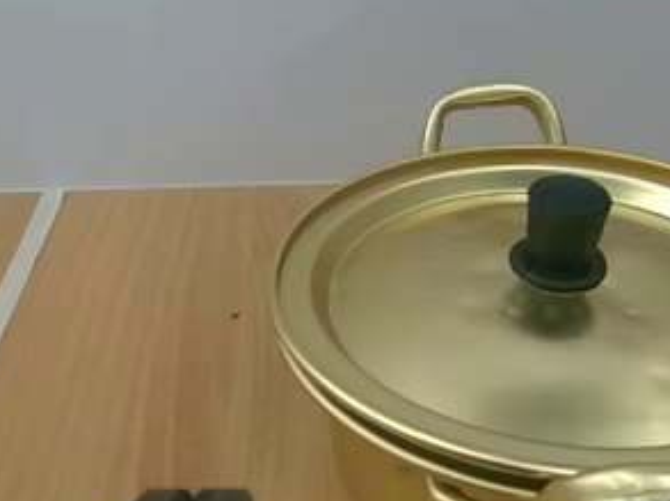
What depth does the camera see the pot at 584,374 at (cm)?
22.8 centimetres.
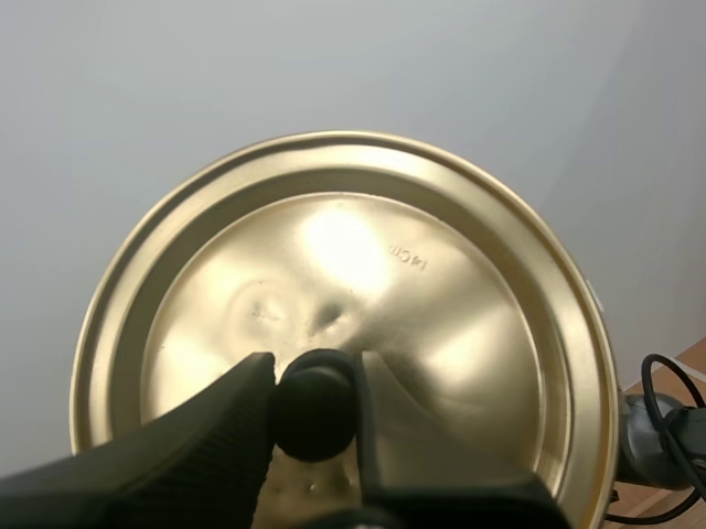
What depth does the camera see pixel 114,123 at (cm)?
39.4 centimetres.
